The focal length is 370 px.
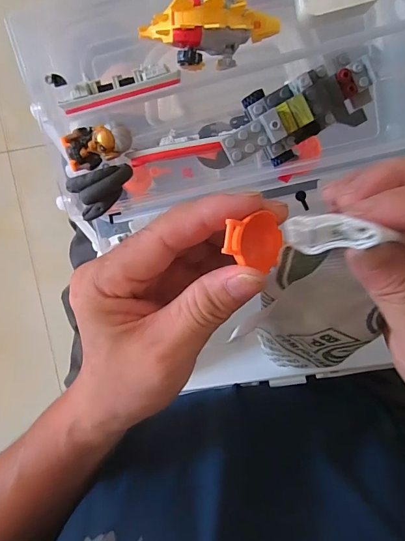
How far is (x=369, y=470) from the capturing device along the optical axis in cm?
24.0

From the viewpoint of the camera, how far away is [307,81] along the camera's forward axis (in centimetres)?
19.2

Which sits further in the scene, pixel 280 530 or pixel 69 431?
pixel 69 431

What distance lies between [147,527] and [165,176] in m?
0.221

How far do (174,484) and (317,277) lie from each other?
152 millimetres

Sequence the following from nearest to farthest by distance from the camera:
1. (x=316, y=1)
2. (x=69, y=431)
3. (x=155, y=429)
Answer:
(x=316, y=1)
(x=69, y=431)
(x=155, y=429)

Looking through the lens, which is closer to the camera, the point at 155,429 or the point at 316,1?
the point at 316,1

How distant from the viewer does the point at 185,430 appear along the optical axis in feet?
0.916

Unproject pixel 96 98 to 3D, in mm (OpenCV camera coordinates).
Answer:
(-63, -103, 218)

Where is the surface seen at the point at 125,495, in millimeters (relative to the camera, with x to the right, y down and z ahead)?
(-47, 136, 229)

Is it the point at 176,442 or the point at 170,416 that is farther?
the point at 170,416

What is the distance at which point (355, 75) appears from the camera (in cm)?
20.1

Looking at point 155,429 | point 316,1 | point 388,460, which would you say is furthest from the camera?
point 155,429

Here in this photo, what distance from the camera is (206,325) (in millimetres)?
182

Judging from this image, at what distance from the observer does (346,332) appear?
234 mm

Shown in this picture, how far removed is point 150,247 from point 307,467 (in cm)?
17.2

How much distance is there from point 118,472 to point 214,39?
0.272m

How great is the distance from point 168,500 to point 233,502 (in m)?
0.038

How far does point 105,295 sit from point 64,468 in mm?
130

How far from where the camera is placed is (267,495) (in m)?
0.216

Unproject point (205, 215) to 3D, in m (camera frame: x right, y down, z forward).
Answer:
(0.001, -0.026, 0.173)

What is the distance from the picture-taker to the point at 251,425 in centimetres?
27.7

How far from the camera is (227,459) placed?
238 millimetres
